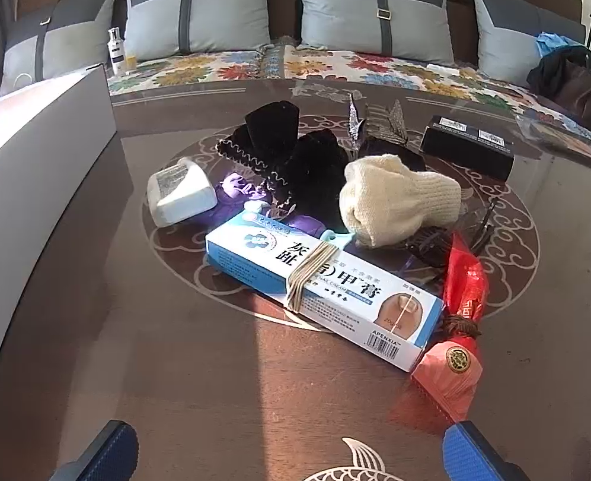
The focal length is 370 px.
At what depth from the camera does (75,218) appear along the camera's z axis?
0.285 metres

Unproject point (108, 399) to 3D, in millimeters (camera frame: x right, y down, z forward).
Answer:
(-99, 79, 160)

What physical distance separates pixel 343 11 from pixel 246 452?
1.315 meters

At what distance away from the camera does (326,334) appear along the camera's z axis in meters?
0.197

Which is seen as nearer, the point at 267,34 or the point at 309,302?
the point at 309,302

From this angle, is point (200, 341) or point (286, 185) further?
point (286, 185)

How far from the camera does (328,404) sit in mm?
164

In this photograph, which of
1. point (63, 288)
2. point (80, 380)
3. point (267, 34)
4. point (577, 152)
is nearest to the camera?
point (80, 380)

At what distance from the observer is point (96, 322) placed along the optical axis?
0.199 metres

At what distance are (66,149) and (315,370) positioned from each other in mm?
313

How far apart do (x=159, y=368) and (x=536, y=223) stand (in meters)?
0.341

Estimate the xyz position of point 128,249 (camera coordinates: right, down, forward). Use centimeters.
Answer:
(-12.2, 0.2, 25.0)

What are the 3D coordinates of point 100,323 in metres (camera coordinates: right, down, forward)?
(-0.121, 0.047, 0.198)

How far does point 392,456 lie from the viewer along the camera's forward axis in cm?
14.3

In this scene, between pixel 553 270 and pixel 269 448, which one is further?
pixel 553 270

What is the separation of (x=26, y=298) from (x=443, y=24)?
1.464m

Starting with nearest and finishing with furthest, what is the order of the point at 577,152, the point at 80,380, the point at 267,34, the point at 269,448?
1. the point at 269,448
2. the point at 80,380
3. the point at 577,152
4. the point at 267,34

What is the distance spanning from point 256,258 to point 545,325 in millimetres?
199

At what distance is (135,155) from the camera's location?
0.371 metres

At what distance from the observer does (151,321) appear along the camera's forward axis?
0.201 m

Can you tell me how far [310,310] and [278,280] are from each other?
0.024 m

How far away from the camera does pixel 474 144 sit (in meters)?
0.346

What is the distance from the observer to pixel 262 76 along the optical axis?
85.8 cm
